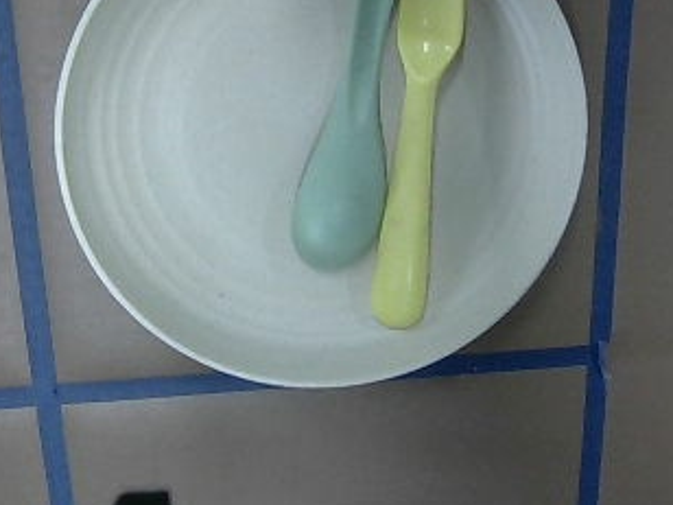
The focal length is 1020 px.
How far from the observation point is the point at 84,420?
45.0 centimetres

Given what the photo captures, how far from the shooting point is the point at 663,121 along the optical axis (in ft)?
1.375

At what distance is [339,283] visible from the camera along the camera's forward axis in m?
0.436

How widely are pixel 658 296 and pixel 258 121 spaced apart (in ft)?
0.638

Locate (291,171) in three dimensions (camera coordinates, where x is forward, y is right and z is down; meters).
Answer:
(0.414, -0.018, -0.033)

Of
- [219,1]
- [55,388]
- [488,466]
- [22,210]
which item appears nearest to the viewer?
[219,1]

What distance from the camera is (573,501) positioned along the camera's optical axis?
49.1 centimetres

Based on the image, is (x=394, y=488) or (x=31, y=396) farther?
(x=394, y=488)

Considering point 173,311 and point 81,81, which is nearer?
point 81,81

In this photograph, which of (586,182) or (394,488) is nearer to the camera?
(586,182)

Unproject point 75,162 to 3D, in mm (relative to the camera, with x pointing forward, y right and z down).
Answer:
(398, -100, -35)

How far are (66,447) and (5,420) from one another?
0.092 ft

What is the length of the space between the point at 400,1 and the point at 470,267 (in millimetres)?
123

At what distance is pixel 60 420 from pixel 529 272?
0.211 meters

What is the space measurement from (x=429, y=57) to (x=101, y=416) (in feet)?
0.685

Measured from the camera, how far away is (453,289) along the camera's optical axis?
0.442 m

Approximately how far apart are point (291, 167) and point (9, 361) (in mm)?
143

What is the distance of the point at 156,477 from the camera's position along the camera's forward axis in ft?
1.526

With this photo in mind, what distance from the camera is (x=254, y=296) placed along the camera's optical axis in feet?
1.424

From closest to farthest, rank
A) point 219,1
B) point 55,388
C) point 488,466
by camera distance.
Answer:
point 219,1, point 55,388, point 488,466

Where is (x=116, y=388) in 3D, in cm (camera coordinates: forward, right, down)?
(44.6, -9.3, 5.7)

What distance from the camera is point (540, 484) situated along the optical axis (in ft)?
1.593

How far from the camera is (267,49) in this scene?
393 mm
